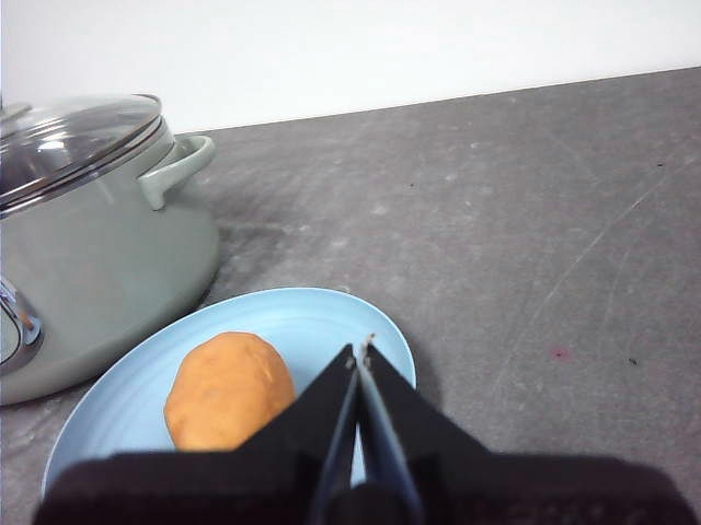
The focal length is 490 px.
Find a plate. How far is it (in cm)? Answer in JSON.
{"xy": [307, 317], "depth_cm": 34.4}
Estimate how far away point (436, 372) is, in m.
0.290
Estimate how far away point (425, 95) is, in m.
0.739
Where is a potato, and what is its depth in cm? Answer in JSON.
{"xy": [229, 391], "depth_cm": 22.9}
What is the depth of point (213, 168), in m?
0.689
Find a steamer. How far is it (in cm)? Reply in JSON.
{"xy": [87, 242], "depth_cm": 30.0}
